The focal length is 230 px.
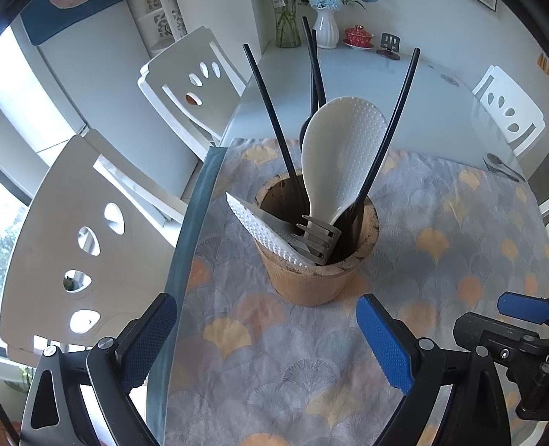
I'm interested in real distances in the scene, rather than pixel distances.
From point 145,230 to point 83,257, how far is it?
0.433 feet

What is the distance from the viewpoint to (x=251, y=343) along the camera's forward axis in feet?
0.731

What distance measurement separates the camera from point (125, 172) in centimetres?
32.1

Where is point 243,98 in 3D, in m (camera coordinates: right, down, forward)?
(-0.068, -0.288, 0.469)

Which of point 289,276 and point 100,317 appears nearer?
point 289,276

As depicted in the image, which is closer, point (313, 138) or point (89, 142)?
point (313, 138)

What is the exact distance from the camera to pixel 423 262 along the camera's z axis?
0.809 feet

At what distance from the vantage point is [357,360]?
202mm

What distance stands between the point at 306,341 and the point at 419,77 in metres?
0.787

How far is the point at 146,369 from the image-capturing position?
6.9cm

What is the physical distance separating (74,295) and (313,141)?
0.356m

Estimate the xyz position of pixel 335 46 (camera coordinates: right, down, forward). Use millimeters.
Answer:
(224, -629, 613)

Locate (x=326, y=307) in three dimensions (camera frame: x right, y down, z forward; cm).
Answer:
(5.8, 9.3, 23.6)

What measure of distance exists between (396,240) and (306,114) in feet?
0.944

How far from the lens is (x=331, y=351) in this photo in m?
0.211

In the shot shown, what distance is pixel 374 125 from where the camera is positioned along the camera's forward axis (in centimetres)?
13.0

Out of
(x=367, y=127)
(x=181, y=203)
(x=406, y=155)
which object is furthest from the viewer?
(x=181, y=203)

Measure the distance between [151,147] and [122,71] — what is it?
0.396 meters

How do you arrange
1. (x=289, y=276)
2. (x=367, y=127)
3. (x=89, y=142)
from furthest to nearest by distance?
(x=89, y=142)
(x=289, y=276)
(x=367, y=127)

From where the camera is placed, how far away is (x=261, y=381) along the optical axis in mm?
201

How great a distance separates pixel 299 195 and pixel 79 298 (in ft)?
1.092

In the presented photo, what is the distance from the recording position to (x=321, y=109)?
5.07 inches
